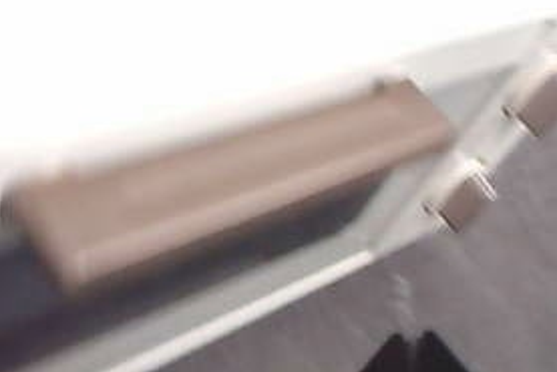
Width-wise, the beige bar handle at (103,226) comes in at 26mm.
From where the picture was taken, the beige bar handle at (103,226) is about 207mm away.
